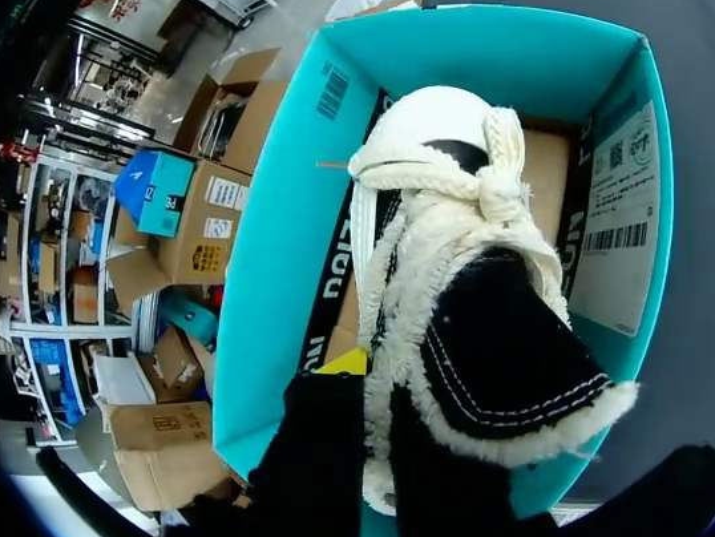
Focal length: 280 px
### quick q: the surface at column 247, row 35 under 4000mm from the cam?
Yes

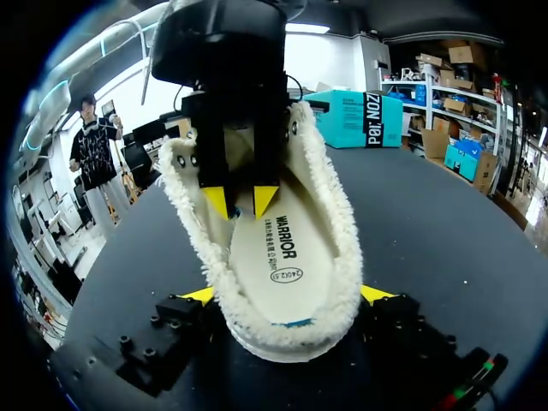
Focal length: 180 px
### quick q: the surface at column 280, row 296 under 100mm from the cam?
Yes

